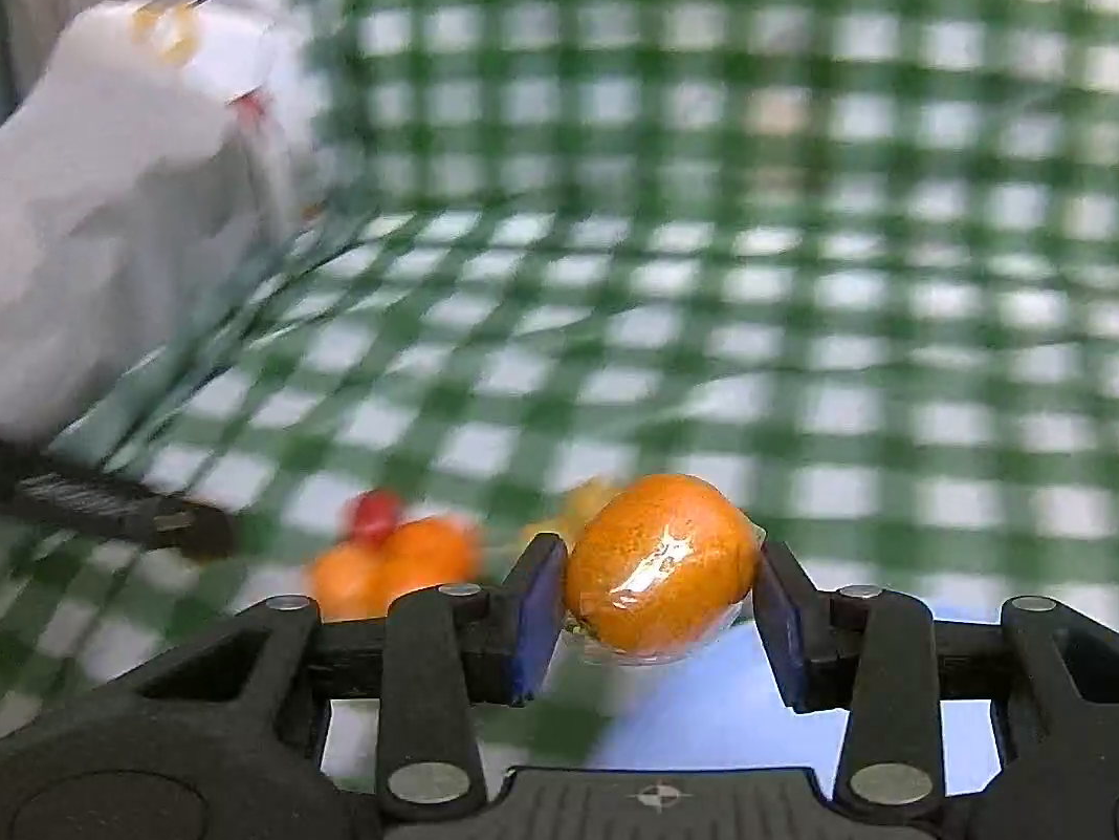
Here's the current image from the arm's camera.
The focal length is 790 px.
(1) Width across the orange at 662,561, please.
Solution: 31 mm.
